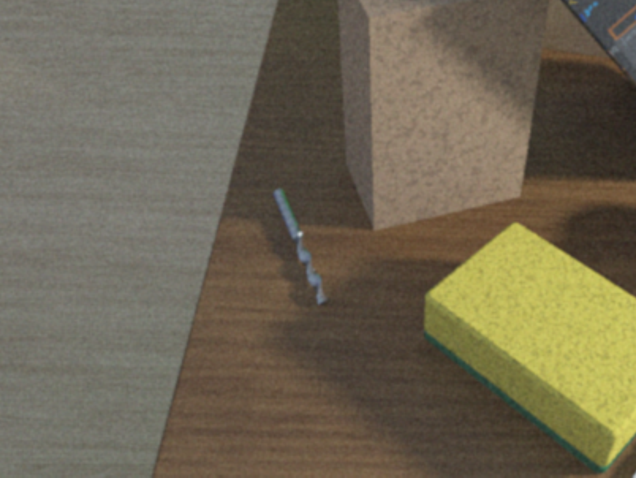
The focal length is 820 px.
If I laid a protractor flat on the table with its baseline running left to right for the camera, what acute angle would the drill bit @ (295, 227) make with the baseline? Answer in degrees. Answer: 72
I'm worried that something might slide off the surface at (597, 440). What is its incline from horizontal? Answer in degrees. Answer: 90
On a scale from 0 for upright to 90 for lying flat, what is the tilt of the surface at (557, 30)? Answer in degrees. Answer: 0
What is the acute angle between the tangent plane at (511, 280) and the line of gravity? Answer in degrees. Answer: 90
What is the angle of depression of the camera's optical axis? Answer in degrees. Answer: 47
